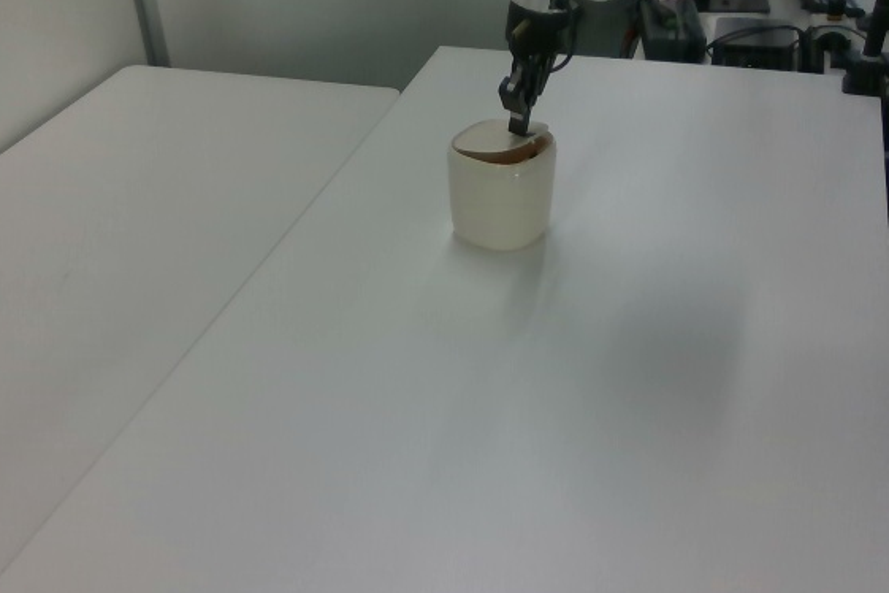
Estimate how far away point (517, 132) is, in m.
1.239
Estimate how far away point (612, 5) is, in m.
0.969
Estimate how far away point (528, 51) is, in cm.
113.6
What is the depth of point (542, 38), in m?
1.123
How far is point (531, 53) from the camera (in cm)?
113.6
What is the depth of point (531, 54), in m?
1.138
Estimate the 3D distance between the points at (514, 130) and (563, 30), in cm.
15.4
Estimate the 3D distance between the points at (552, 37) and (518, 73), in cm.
5.8
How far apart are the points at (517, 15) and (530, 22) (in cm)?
1.8
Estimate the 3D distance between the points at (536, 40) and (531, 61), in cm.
2.9
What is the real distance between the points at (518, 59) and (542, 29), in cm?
4.8
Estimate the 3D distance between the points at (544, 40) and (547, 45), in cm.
0.8
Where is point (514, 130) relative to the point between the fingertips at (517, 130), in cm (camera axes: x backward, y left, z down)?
1.3, 0.6, 0.2
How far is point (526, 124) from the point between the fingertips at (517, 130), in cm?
1.6
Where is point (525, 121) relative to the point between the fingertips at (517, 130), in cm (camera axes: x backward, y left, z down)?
2.3, -0.7, -0.8
